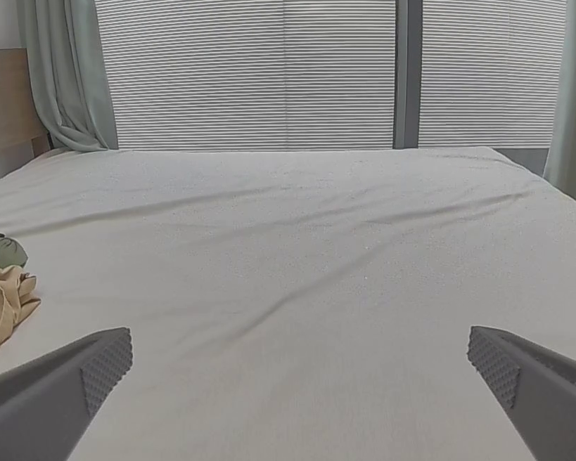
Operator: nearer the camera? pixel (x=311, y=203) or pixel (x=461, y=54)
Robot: Pixel (x=311, y=203).
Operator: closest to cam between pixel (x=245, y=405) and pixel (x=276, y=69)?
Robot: Pixel (x=245, y=405).
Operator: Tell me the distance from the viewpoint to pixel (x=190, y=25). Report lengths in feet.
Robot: 4 ft.
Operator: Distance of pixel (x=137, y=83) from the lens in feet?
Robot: 5 ft.
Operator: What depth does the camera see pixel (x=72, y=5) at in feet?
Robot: 4 ft.
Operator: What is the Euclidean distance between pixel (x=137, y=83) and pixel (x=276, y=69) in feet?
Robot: 2 ft.
